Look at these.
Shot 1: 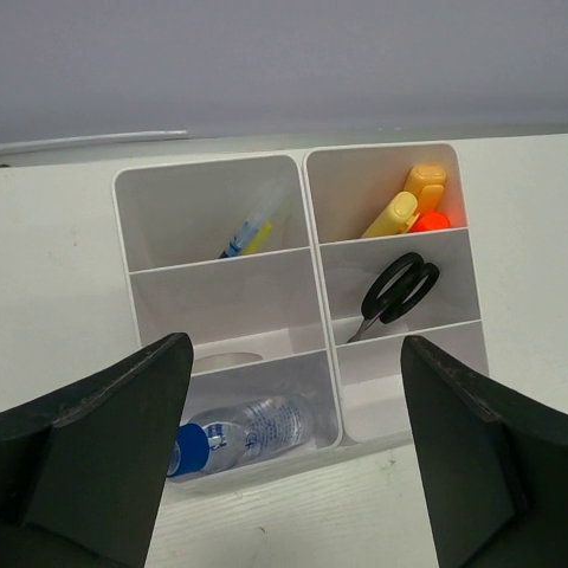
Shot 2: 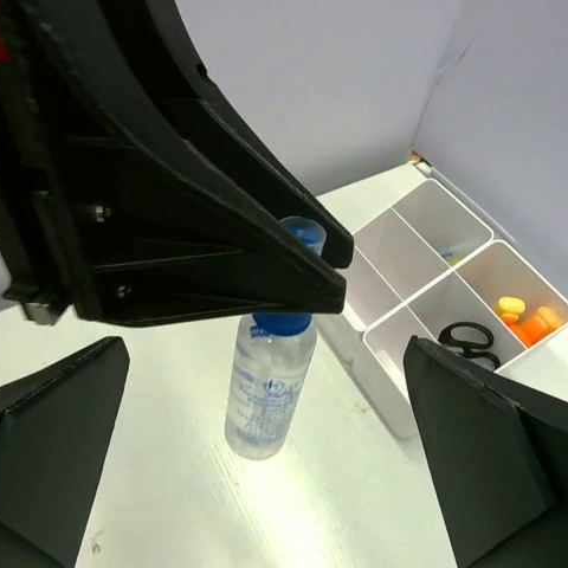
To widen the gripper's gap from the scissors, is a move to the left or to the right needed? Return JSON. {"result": "left"}
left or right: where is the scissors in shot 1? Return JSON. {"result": "right"}
